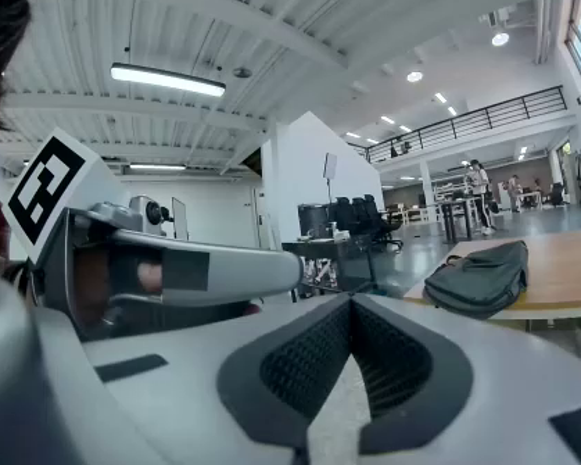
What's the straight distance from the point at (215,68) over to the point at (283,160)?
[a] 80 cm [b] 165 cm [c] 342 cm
b
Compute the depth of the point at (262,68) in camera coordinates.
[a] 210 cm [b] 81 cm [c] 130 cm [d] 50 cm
a
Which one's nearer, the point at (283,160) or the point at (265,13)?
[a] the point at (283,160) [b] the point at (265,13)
b
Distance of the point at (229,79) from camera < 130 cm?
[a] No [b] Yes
a
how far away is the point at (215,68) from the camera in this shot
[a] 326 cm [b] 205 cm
b
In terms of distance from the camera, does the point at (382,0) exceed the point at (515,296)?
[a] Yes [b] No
a
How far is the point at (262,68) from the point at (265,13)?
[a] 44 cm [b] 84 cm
b
